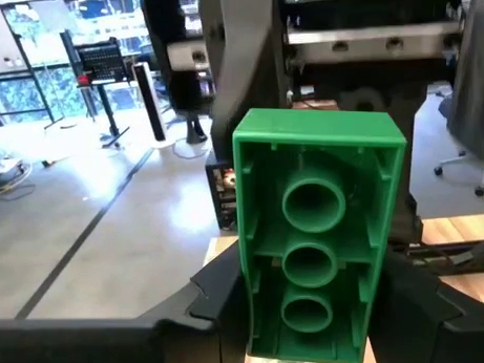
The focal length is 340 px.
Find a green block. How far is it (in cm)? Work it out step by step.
Position in the image: (316, 219)
Endpoints: (238, 234), (386, 239)
Size in pixels = sqrt((386 - 238)^2 + (239 - 234)^2) = 148 px
Physical size: about 3.1 cm
Depth = focal length * physical size / size in pixels = 340 * 3.1 / 148 = 7.1 cm
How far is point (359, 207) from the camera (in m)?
0.082
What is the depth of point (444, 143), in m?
3.165
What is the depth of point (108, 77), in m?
3.492
